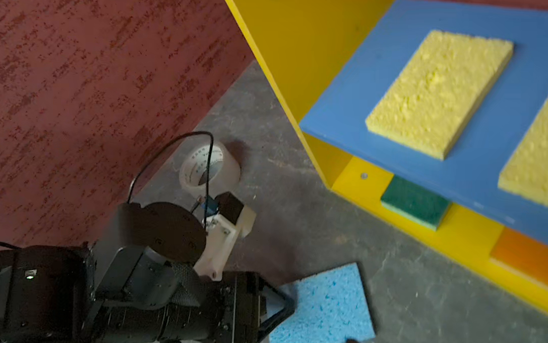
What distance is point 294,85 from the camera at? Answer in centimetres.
35.1 centimetres

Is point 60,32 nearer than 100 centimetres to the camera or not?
Yes

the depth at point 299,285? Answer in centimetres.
43.0 centimetres

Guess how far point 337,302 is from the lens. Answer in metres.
0.395 metres

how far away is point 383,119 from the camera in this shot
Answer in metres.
0.314 metres

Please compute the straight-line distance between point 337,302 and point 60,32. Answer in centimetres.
55.8 centimetres

